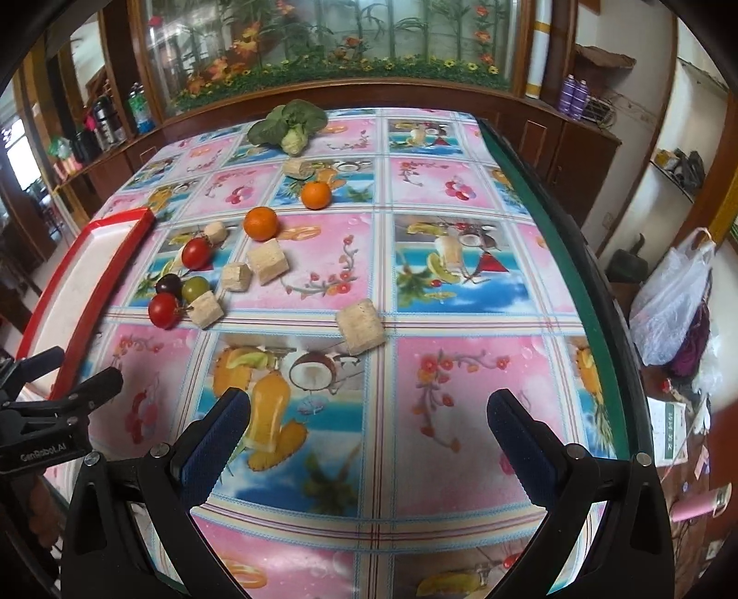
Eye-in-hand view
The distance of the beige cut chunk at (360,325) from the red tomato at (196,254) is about 7.2 inches.
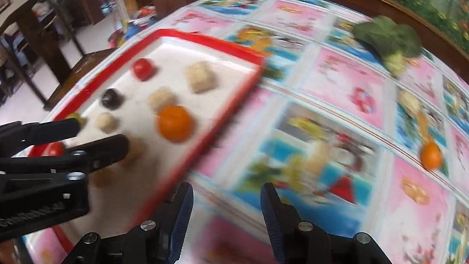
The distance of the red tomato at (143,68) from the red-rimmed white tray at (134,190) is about 6.2 inches.
